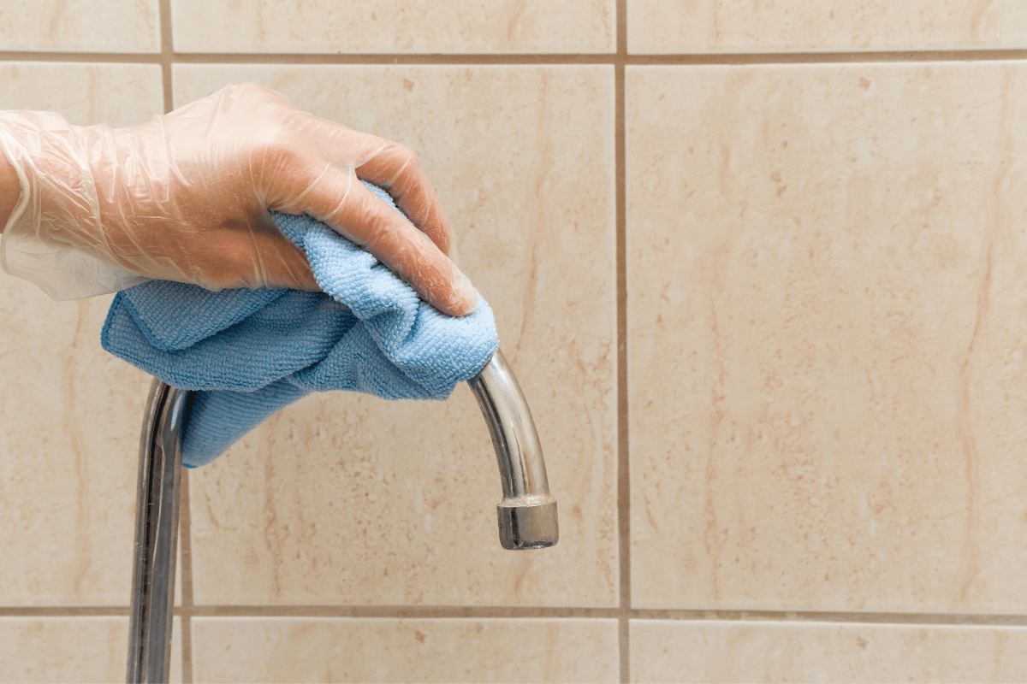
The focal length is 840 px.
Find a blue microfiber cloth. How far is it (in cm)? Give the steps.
Pixel: (294, 340)
Edges: (107, 350), (495, 325)
Size in the image = √((495 − 107)² + (350 − 325)²) = 389 px
Real size ≈ 14.3 cm
Depth = focal length × real size / size in the image = 840 × 14.3 / 389 = 30.9 cm
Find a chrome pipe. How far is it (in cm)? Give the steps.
Pixel: (164, 504)
Edges: (137, 546), (540, 445)
Size in the image = √((540 − 137)² + (546 − 445)²) = 415 px
Real size ≈ 17.8 cm
Depth = focal length × real size / size in the image = 840 × 17.8 / 415 = 36.0 cm
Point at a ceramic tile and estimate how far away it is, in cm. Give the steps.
Pixel: (442, 456)
Edges: (371, 599), (536, 70)
Size in the image = √((536 − 371)² + (599 − 70)²) = 554 px
Real size ≈ 29.2 cm
Depth = focal length × real size / size in the image = 840 × 29.2 / 554 = 44.3 cm
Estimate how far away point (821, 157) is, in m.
0.424
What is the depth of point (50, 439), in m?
0.443
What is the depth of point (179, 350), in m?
0.320
